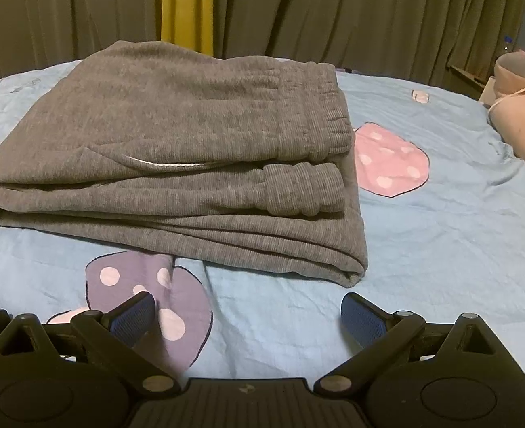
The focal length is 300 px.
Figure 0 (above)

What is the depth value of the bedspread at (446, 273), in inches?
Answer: The distance from the camera to the bedspread at (446, 273) is 7.5 inches.
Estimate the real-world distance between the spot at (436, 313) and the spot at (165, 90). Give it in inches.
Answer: Between the spot at (436, 313) and the spot at (165, 90), the distance is 11.4 inches.
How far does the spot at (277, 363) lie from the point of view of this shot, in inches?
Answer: From the viewpoint of this photo, the spot at (277, 363) is 5.7 inches away.
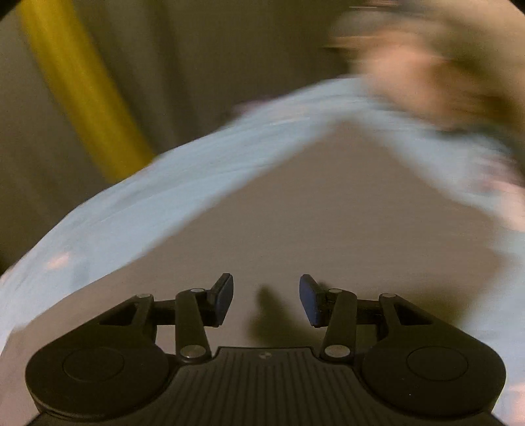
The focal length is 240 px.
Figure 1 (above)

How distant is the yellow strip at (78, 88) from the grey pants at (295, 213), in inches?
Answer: In the real scene, the grey pants at (295, 213) and the yellow strip at (78, 88) are separated by 42.9 inches, point to point.
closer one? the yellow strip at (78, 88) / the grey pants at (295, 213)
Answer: Of the yellow strip at (78, 88) and the grey pants at (295, 213), the lower depth value goes to the grey pants.
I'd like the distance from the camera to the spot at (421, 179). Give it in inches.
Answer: Measured from the camera, the spot at (421, 179) is 8.7 inches away.
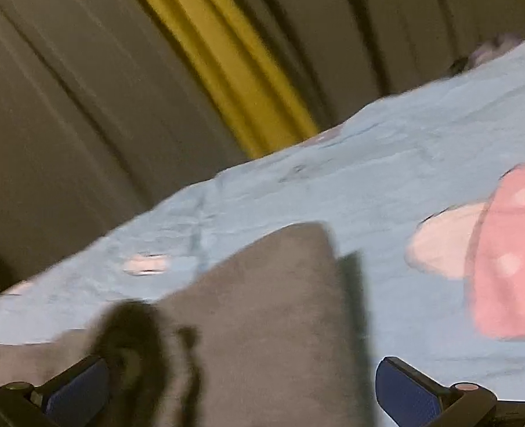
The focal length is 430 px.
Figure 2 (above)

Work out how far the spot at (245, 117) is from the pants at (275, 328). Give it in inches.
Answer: The spot at (245, 117) and the pants at (275, 328) are 39.1 inches apart.
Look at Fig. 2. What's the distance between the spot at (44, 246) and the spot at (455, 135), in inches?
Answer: The spot at (44, 246) and the spot at (455, 135) sit about 63.0 inches from each other.
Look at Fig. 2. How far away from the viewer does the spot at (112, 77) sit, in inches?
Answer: The camera sees the spot at (112, 77) at a depth of 45.9 inches.
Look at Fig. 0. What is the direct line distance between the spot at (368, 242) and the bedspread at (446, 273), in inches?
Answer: The spot at (368, 242) and the bedspread at (446, 273) sit about 2.6 inches from each other.
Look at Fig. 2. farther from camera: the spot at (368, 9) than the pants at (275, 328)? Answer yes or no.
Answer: yes
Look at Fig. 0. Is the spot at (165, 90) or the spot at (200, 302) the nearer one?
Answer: When the spot at (165, 90) and the spot at (200, 302) are compared by distance to the camera, the closer is the spot at (200, 302).
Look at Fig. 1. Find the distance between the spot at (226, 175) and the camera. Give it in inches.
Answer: By my estimate, the spot at (226, 175) is 12.9 inches from the camera.
